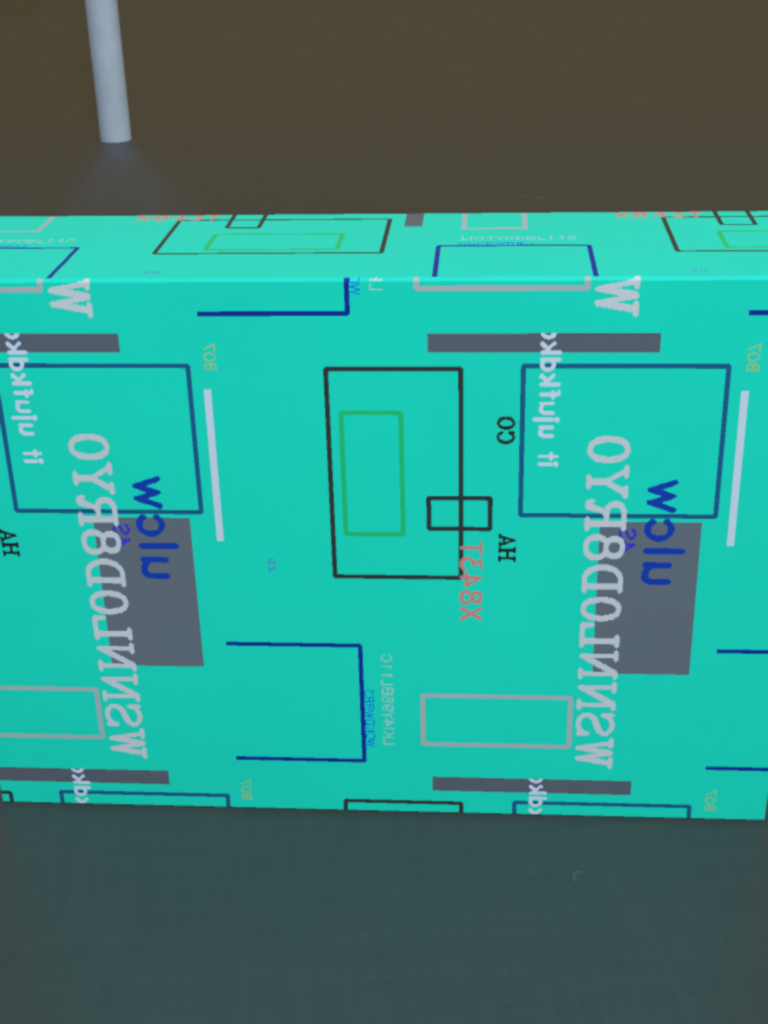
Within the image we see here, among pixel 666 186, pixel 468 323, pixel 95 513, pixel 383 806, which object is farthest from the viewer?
pixel 666 186

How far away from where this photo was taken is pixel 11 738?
393 mm

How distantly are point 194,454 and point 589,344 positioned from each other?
10.1 cm

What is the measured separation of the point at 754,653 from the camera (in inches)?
14.31

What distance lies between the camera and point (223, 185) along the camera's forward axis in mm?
1095

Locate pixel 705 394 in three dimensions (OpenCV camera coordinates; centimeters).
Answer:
(7.7, -2.8, 33.3)

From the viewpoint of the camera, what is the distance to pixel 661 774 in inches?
15.06

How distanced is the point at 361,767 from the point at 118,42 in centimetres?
99.5

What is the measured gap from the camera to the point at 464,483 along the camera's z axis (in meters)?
0.35

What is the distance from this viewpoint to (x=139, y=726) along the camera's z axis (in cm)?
38.8

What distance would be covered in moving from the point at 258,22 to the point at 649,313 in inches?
71.84

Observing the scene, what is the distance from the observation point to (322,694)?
0.38m

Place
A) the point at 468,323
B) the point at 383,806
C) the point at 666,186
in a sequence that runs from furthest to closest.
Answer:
the point at 666,186 → the point at 383,806 → the point at 468,323

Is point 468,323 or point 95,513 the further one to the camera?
point 95,513

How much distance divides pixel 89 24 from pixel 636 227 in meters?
0.98

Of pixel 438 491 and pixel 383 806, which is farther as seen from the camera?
pixel 383 806

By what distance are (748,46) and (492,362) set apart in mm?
1507

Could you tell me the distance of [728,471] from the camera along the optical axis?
34.1 cm

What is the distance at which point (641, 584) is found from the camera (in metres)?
0.36

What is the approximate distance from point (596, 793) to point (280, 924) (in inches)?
3.74

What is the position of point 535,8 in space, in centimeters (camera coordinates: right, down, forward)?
(22.6, -75.1, 207.5)

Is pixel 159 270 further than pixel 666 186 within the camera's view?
No

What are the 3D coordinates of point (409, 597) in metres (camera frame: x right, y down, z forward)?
(0.007, 0.022, 0.363)
